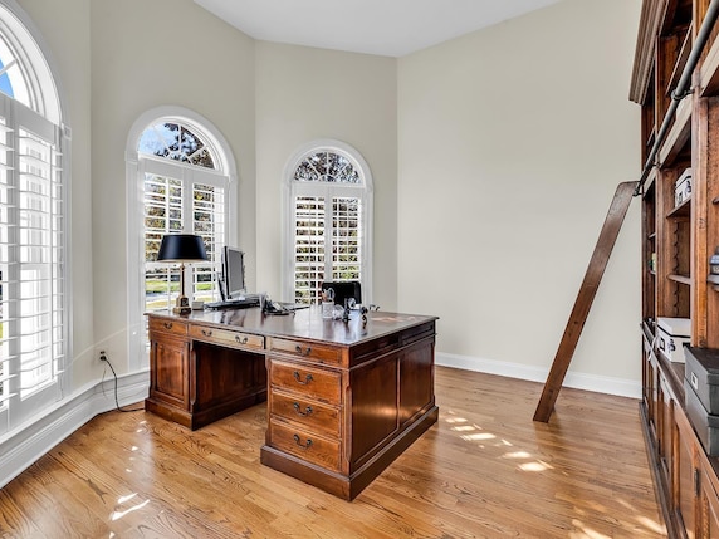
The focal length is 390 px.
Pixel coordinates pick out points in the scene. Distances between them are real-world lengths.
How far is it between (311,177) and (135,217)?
2043mm

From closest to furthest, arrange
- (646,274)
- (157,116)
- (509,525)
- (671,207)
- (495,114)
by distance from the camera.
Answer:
(509,525) < (671,207) < (646,274) < (157,116) < (495,114)

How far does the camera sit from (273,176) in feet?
15.2

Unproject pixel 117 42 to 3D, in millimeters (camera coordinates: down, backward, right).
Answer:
(-1933, -3327, -2052)

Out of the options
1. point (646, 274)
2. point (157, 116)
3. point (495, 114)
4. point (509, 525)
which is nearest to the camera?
point (509, 525)

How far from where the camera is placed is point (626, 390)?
11.6ft

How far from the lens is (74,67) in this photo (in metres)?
2.97

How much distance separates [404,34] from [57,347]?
15.0 feet

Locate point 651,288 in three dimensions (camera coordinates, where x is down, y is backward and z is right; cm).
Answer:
(14, -288, 219)

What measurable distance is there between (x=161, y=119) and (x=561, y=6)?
4.09 metres

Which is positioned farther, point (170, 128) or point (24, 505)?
point (170, 128)

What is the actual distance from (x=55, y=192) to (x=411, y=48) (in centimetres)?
406

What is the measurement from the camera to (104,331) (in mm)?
3288

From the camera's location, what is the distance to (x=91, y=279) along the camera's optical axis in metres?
3.17

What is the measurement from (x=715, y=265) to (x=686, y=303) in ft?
3.96

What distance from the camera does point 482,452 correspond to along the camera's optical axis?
255 cm

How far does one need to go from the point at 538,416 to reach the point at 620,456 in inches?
24.6

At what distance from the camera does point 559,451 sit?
254 centimetres

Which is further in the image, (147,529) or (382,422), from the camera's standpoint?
(382,422)

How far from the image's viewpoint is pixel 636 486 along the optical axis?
2.14 metres

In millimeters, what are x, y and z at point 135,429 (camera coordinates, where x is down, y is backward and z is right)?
(1198, -2940, -1681)

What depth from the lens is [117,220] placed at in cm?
335

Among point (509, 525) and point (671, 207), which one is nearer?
point (509, 525)
